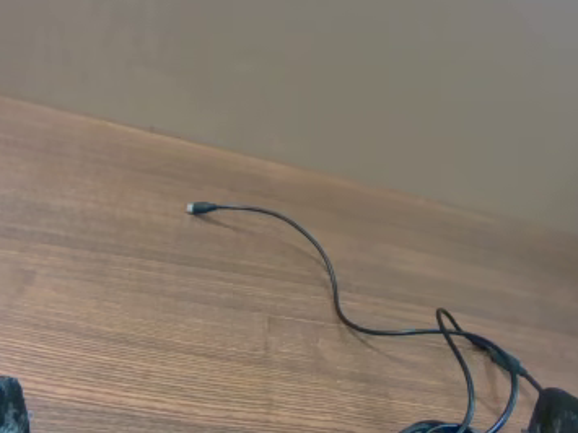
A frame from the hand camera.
In terms of distance to the camera, between the surface at column 105, row 178 and the surface at column 573, row 75 the larger belongs to the surface at column 573, row 75.
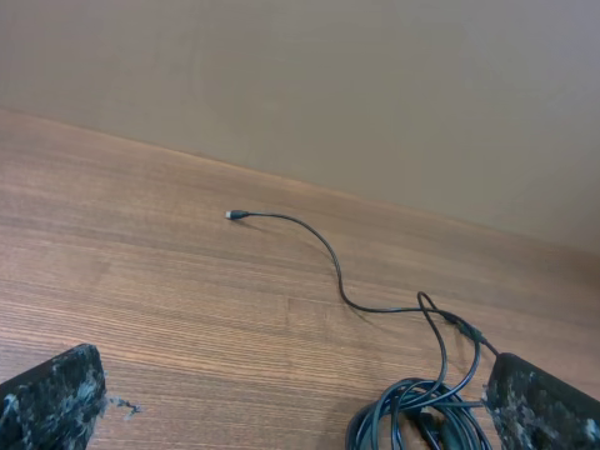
In terms of distance to the camera, between the surface at column 531, row 319 and the surface at column 108, row 339 the larger belongs to the surface at column 531, row 319.
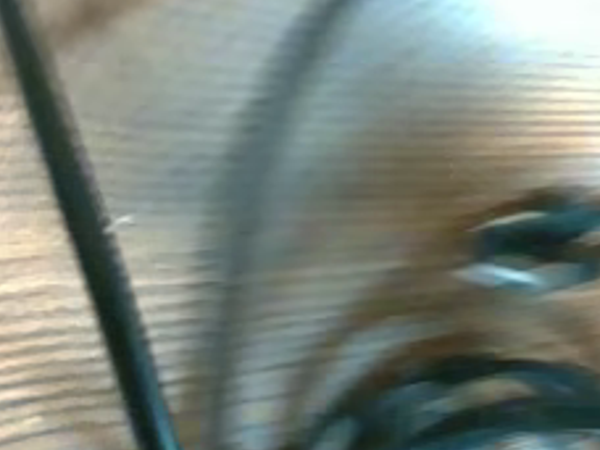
In terms of distance to the camera, between the surface at column 251, row 48 and the surface at column 409, row 119 the larger belongs to the surface at column 409, row 119.
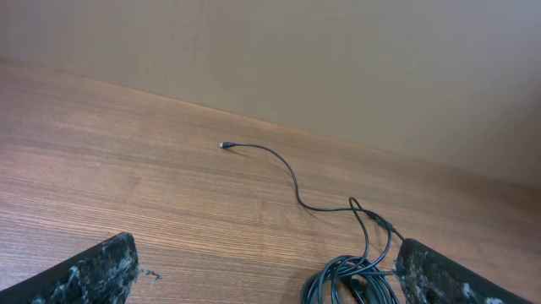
In terms of distance to the camera, between the surface at column 261, row 113 and the surface at column 518, row 288 the larger belongs to the surface at column 261, row 113.
